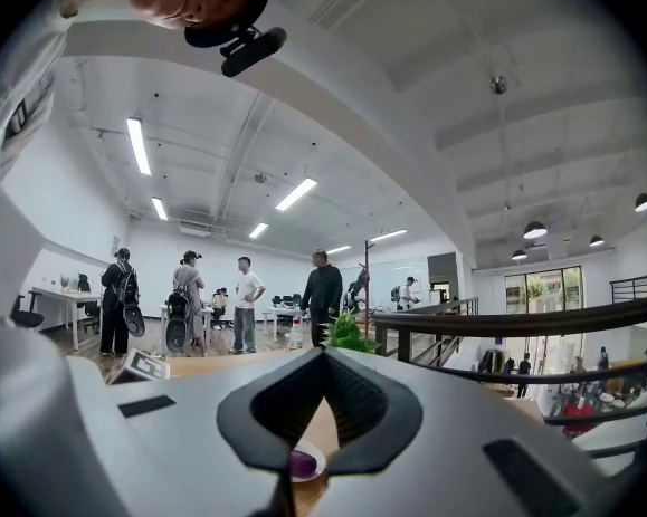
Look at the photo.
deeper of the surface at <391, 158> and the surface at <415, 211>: surface at <415, 211>
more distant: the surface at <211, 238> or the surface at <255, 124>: surface at <211, 238>
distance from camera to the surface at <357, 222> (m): 5.42
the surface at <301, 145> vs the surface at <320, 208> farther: surface at <320, 208>
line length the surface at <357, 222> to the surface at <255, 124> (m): 4.08
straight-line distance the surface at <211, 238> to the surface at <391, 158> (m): 5.77
